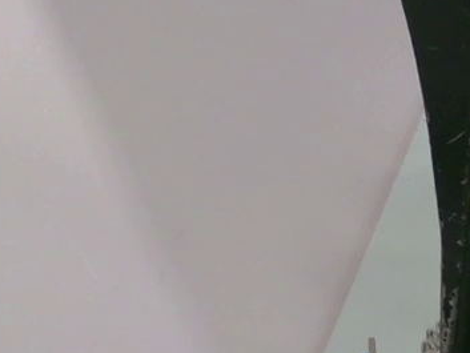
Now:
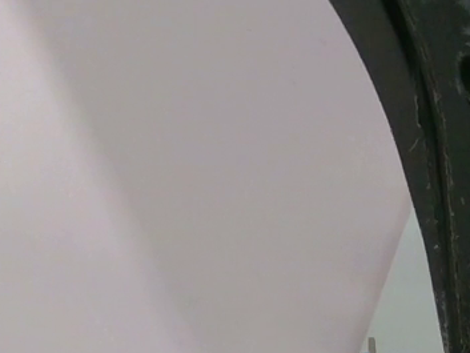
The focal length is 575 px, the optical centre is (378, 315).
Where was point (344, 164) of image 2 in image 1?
[345, 90]
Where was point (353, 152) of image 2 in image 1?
[356, 78]
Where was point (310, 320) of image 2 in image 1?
[302, 254]
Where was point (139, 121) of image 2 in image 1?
[126, 26]
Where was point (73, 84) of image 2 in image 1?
out of view
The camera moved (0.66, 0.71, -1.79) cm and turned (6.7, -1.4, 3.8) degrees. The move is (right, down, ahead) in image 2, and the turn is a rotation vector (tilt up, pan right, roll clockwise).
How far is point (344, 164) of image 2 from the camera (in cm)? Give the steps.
Match in image 1: (345, 90)
Lens distortion: small
Corrected for the turn = (345, 90) rotated by (-6.7, 1.4, -3.8) degrees = (348, 167)
Shift in x = 348 - 344 = 4 px, too small to triangulate
Depth: about 77.3 cm
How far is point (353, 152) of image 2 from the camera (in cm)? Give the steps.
Match in image 1: (356, 78)
Lens distortion: small
Corrected for the turn = (356, 78) rotated by (-6.7, 1.4, -3.8) degrees = (358, 155)
Shift in x = 358 - 353 = 5 px, too small to triangulate
Depth: about 78.1 cm
